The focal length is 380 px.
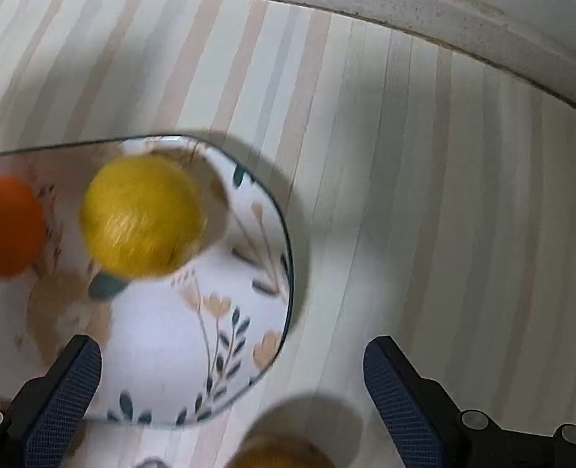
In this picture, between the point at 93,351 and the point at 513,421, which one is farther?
the point at 513,421

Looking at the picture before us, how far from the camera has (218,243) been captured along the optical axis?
20.9cm

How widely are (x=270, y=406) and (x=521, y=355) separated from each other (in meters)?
0.171

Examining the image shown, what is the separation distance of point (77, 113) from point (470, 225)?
27.3 centimetres

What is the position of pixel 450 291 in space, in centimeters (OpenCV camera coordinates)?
(10.2, 3.5, 22.1)

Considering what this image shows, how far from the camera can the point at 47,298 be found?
20.0cm

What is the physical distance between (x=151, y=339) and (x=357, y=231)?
0.133 meters

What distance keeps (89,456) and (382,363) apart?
205 mm

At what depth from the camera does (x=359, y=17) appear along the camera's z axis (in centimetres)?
25.2

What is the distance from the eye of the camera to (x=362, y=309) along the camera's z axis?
8.53 inches

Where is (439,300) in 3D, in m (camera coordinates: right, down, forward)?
(0.093, 0.039, 0.220)

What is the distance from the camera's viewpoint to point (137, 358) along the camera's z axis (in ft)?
0.647

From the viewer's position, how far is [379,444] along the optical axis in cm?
20.5

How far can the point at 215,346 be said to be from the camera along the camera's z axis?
0.653 feet

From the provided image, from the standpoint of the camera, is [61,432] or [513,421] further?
[513,421]

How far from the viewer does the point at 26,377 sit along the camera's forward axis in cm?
18.4

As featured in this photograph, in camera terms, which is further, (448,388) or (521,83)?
(521,83)
